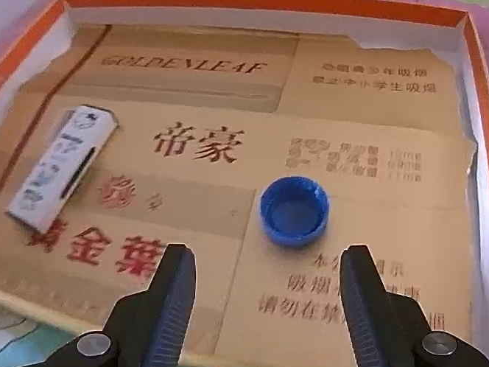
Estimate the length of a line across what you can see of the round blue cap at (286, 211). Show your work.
True size ≈ 3.0 cm
Opposite edges: (260, 211), (328, 211)
Size in the image = 328 - 260 = 68 px
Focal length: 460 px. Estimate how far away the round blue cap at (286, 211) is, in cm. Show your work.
Depth = focal length × true size / size in the image = 460 × 3.0 / 68 = 20.3 cm
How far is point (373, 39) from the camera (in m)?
0.29
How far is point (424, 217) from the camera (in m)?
0.20
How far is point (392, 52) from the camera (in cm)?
28.7
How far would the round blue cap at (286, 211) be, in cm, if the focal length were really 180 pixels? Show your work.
Depth = focal length × true size / size in the image = 180 × 3.0 / 68 = 7.9 cm
